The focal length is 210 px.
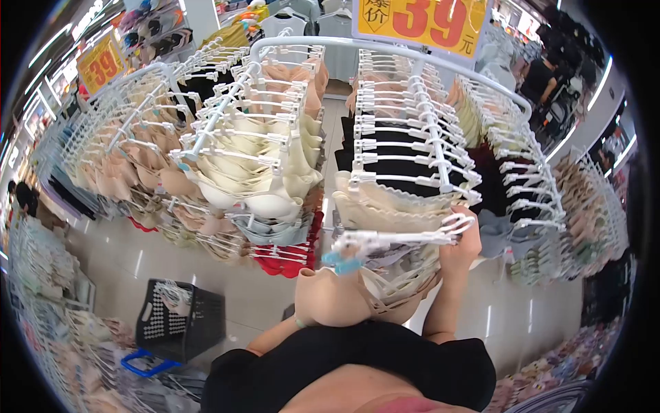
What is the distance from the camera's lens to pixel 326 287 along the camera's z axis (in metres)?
0.284

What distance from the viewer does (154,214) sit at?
766 millimetres

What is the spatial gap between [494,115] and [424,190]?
1.250ft

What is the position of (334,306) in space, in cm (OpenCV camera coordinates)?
(2.1, 15.1, 28.9)

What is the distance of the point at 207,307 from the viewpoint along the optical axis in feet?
3.285

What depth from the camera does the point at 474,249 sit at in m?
0.249

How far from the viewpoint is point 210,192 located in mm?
509

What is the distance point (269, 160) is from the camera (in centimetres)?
35.6

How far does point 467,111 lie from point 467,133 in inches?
3.08

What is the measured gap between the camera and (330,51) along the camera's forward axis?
1585 millimetres

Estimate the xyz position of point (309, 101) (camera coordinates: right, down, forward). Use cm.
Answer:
(-3.4, -32.3, 60.8)

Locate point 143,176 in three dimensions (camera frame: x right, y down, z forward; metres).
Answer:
(-0.593, -0.094, 0.521)

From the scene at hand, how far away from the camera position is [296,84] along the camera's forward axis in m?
0.463

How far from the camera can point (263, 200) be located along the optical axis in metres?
0.515
